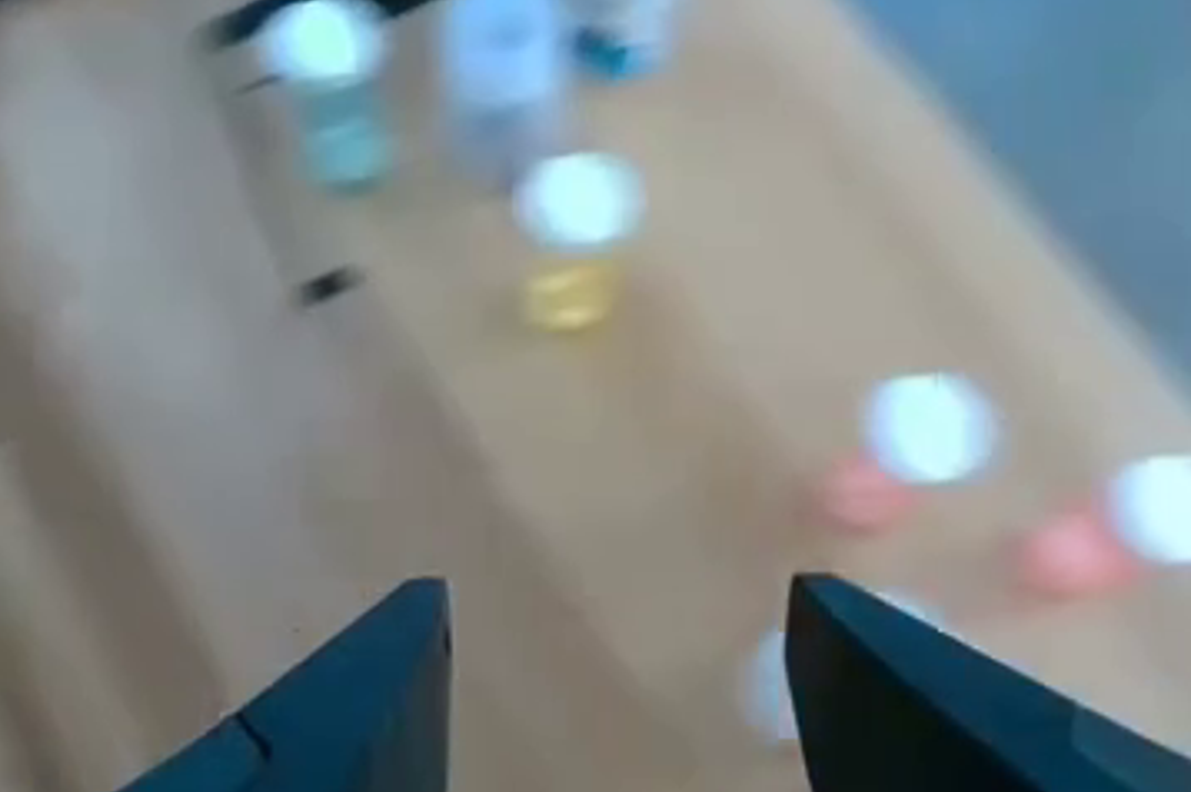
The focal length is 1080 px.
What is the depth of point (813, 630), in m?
0.10
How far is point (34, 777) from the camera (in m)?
0.42
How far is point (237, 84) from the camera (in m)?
0.53
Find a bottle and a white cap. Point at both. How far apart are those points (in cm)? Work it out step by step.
Bottle: pixel (583, 201), depth: about 27.4 cm
White cap: pixel (929, 427), depth: about 25.7 cm
Offset across the image: about 10.0 cm
Depth offset = 27.4 - 25.7 = 1.7 cm
Total distance = sqrt(offset across the image^2 + depth offset^2) = sqrt(10.0^2 + 1.7^2) = 10.1 cm
